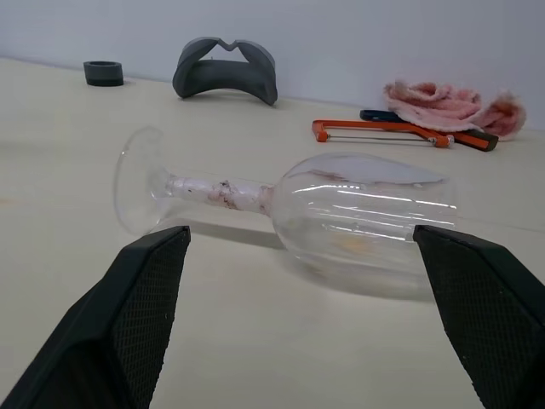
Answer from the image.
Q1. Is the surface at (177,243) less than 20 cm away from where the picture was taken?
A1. Yes

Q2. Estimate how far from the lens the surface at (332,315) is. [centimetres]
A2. 18 cm

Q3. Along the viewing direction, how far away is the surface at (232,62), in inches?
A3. 22 in

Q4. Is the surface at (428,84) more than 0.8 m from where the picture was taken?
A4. No

